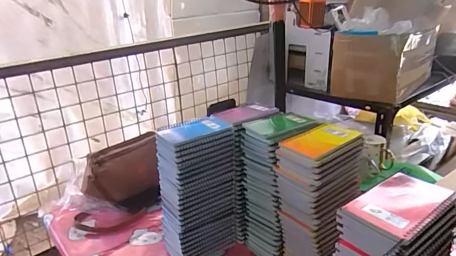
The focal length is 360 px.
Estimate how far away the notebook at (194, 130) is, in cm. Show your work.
Edges: (162, 139), (225, 122)
Physical size ≈ 13.1 cm
Size in pixels = √((225 − 162)² + (139 − 122)²) = 65 px
Distance = focal length × physical size ÷ size in pixels = 360 × 13.1 ÷ 65 = 72.6 cm
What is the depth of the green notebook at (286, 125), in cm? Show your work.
Edges: (246, 133), (313, 119)
Physical size ≈ 13.7 cm
Size in pixels = √((313 − 246)² + (133 − 119)²) = 68 px
Distance = focal length × physical size ÷ size in pixels = 360 × 13.7 ÷ 68 = 72.5 cm
